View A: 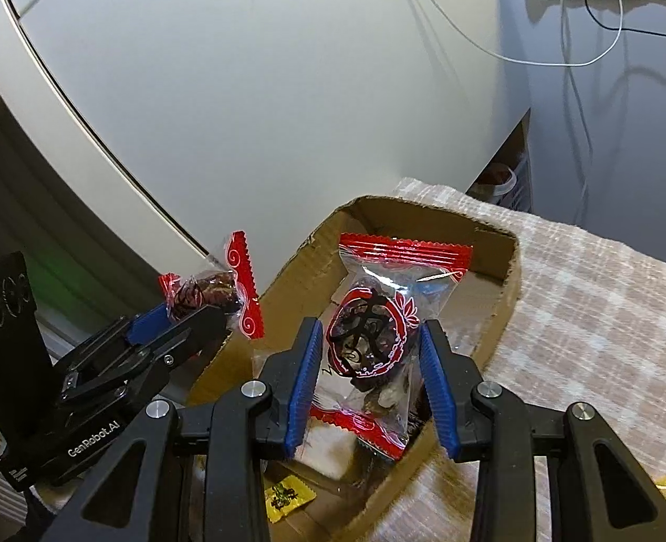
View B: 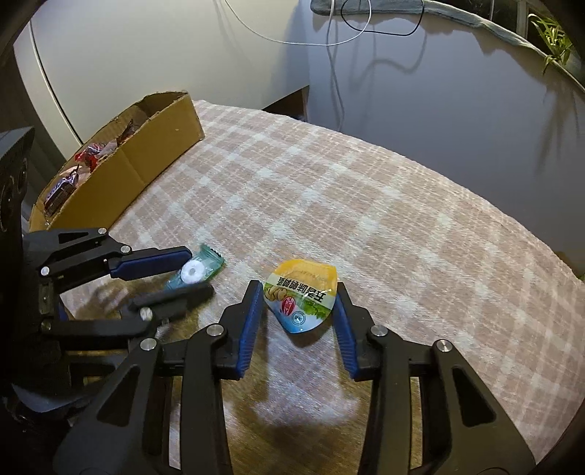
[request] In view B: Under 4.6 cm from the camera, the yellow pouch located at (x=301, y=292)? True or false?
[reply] false
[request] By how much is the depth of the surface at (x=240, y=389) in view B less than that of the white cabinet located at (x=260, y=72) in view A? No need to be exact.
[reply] 14 cm
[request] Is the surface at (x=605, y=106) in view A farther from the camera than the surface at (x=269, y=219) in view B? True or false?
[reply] true
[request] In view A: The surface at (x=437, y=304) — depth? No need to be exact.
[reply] about 11 cm
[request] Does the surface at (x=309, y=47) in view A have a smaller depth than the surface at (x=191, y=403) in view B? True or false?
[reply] false
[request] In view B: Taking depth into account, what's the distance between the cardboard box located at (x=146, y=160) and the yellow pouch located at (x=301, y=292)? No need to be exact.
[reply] about 21 cm
